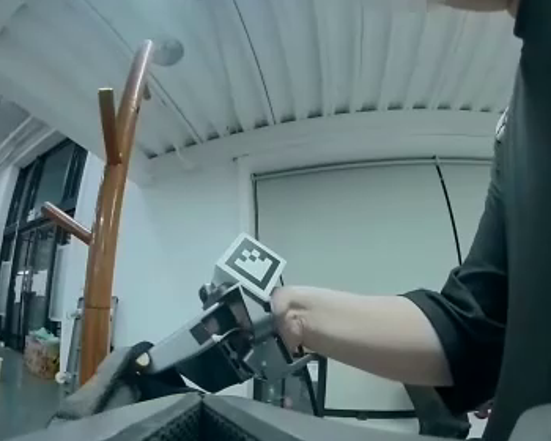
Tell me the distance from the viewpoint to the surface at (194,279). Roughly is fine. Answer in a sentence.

The surface at (194,279) sits about 191 cm away.

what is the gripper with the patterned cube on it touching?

something dark, hard to tell what

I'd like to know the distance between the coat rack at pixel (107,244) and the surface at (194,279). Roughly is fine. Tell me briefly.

Roughly 183 cm in a straight line.

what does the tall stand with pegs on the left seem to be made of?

it looks like it's made of polished brown wood.

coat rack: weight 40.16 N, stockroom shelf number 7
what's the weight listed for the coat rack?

40.16 N

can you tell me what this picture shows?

an indoor room with a pale ribbed ceiling, a coat rack on the left, and a person in dark clothes reaching in from the right to hold a device with a black and white marker cube.

